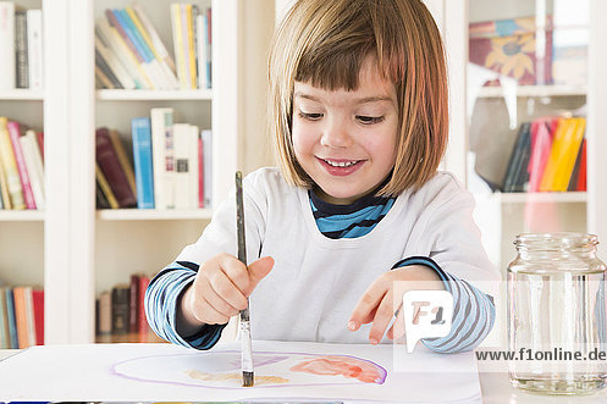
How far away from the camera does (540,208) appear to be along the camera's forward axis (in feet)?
7.46

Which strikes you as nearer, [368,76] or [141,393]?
[141,393]

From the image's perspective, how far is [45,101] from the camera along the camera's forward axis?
2.23 m

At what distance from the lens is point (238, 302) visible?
30.1 inches

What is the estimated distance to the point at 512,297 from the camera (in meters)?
0.70

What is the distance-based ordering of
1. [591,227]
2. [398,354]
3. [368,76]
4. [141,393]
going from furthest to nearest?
[591,227]
[368,76]
[398,354]
[141,393]

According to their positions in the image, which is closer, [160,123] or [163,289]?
[163,289]

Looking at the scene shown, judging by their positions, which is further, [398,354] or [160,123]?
[160,123]

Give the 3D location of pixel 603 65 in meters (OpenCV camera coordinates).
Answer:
(0.78, -0.35, 2.19)

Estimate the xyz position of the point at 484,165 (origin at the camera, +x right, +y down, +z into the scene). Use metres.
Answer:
(0.48, -0.10, 2.26)

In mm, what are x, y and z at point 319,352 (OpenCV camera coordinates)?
(15, 146, 834)

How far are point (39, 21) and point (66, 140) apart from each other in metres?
0.32

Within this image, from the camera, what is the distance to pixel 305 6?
3.78 ft

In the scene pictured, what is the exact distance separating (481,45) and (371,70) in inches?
50.8

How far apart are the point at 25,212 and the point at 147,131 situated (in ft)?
1.25

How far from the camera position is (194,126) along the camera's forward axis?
7.47ft

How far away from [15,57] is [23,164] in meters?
0.28

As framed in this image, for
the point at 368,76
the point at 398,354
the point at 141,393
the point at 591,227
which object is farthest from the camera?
the point at 591,227

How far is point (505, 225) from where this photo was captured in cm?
227

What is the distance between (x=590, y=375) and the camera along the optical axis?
66 centimetres

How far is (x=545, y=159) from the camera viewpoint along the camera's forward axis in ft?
7.44

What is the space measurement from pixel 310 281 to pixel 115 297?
1.23 m

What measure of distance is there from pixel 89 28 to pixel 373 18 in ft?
4.39
